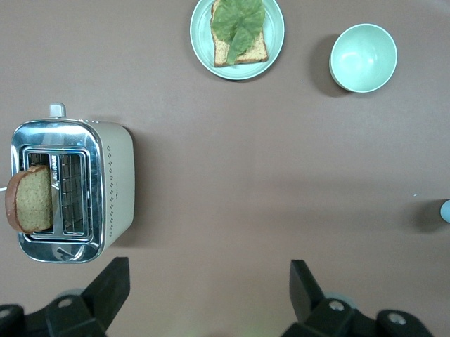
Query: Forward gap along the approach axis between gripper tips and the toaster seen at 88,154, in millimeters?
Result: about 289 millimeters
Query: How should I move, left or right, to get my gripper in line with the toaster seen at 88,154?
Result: left
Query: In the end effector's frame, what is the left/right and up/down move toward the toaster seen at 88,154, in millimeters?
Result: 219 millimeters left; 65 millimeters up
